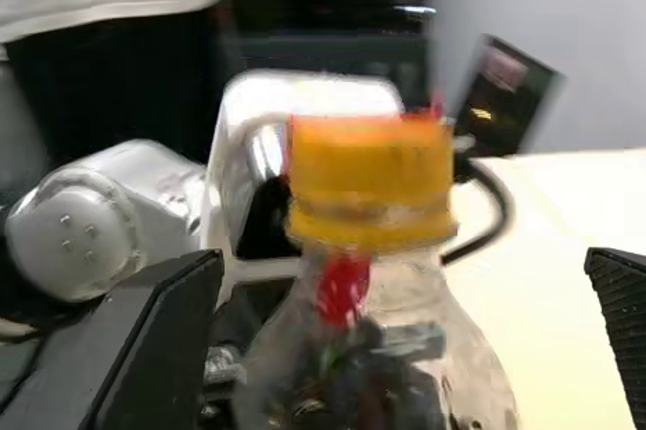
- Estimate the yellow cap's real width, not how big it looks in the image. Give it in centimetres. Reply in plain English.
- Approximately 2.6 cm.
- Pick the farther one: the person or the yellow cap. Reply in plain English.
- The person, by depth.
